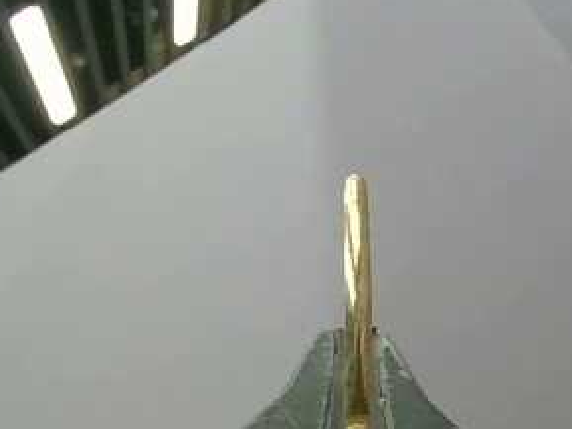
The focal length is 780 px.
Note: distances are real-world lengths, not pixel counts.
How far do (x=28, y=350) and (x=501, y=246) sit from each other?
1.723 feet

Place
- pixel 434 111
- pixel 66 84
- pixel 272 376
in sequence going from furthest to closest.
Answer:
1. pixel 66 84
2. pixel 434 111
3. pixel 272 376

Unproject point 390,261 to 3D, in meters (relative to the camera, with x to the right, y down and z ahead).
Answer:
(0.118, 0.054, 0.869)

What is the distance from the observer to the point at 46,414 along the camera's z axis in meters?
0.790

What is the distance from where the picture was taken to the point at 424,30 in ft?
3.052

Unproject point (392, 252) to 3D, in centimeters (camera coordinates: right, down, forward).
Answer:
(12.1, 4.3, 87.1)

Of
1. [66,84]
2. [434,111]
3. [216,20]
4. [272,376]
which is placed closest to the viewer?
[272,376]

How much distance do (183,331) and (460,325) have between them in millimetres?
306

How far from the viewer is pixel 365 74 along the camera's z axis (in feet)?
2.988

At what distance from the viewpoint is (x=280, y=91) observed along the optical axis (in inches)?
35.17

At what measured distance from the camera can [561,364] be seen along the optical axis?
86.8 cm

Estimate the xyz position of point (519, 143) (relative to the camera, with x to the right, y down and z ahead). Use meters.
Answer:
(0.281, -0.086, 0.918)

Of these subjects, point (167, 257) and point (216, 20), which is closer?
point (167, 257)

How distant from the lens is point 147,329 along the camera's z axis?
820mm

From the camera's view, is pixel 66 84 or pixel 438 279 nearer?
pixel 438 279

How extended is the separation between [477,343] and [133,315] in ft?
1.240

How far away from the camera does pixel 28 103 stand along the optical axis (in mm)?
3595

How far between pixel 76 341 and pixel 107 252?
0.096 metres

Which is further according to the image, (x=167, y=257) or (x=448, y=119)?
(x=448, y=119)

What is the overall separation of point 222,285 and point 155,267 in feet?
0.238

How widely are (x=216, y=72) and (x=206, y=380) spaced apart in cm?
33.9

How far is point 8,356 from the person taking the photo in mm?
798

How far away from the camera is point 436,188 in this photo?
893 millimetres
